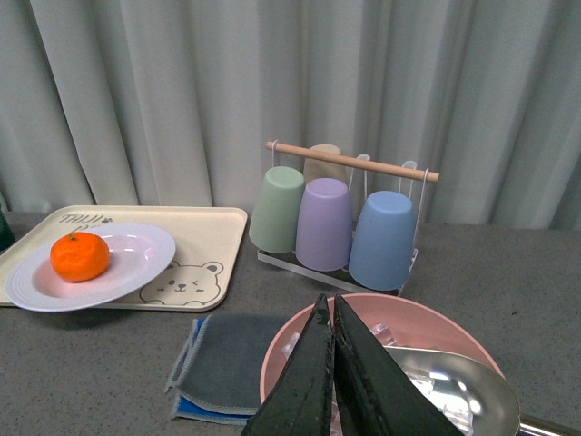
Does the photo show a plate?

yes

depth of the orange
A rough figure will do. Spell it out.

five hundred nine millimetres

